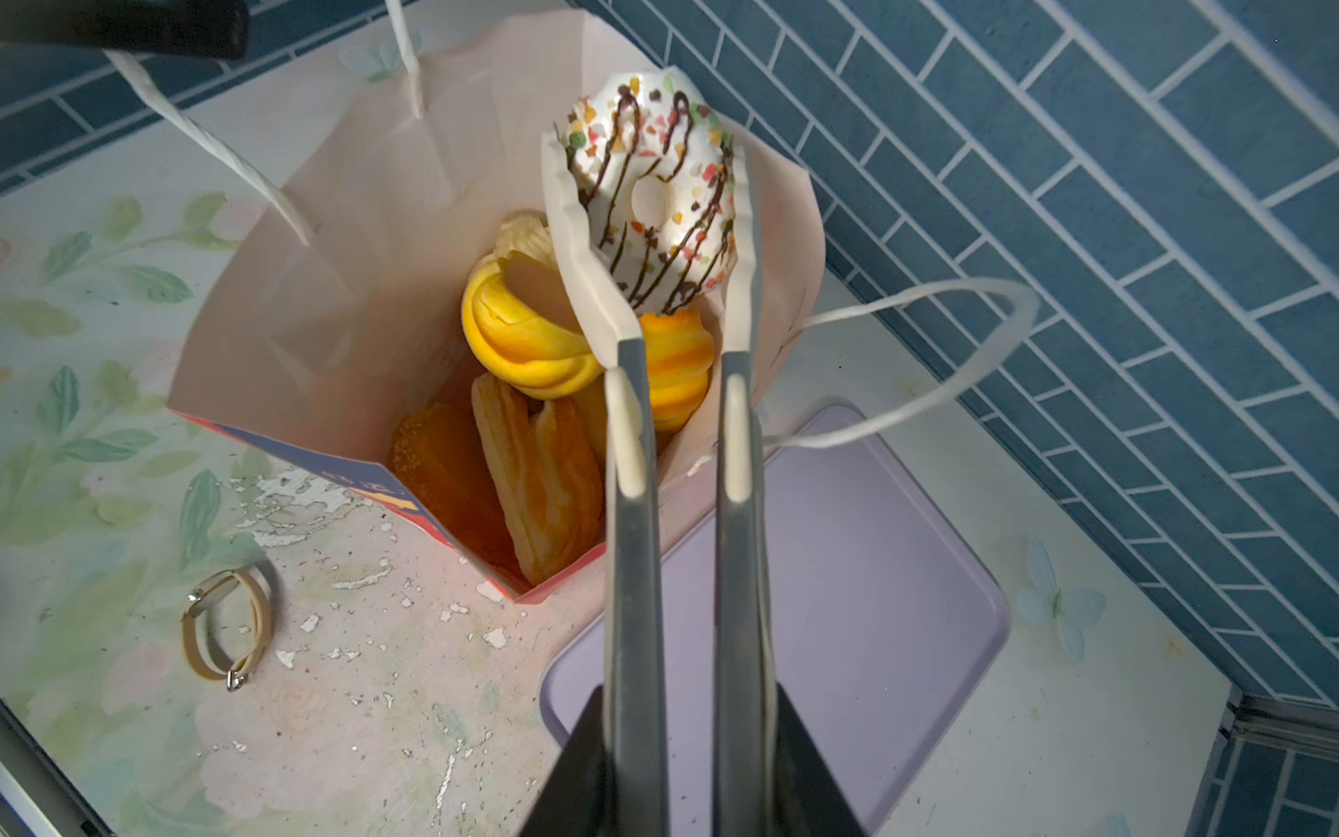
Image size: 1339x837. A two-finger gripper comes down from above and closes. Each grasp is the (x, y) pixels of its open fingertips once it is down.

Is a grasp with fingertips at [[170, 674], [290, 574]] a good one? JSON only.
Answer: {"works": true}

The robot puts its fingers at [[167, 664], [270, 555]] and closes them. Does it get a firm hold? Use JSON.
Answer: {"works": true}

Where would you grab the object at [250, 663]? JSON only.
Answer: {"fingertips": [[234, 701], [245, 559]]}

